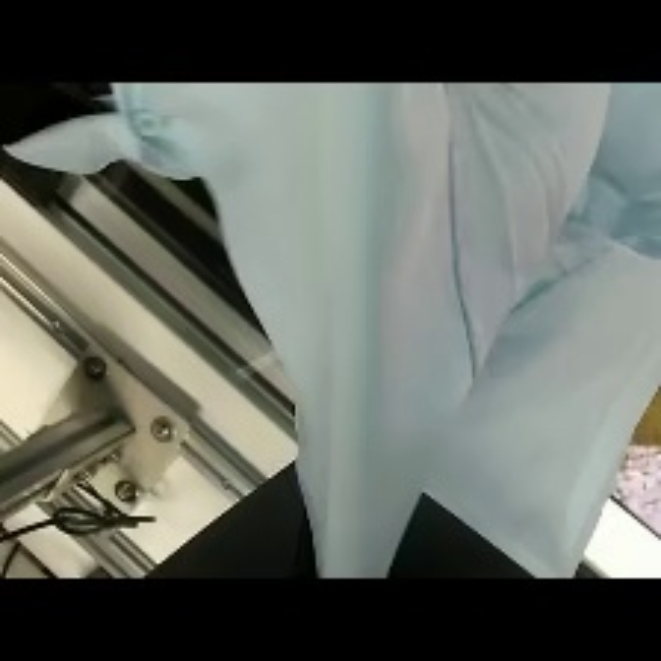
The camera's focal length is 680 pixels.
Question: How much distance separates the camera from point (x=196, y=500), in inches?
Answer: 20.9 in

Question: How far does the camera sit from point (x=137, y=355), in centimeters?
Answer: 51.4 cm

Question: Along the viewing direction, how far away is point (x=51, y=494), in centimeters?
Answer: 43.8 cm

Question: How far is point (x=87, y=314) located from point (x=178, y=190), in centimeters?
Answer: 12.1 cm

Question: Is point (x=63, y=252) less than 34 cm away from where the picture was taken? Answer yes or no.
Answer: no

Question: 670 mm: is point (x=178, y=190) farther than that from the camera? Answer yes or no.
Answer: no

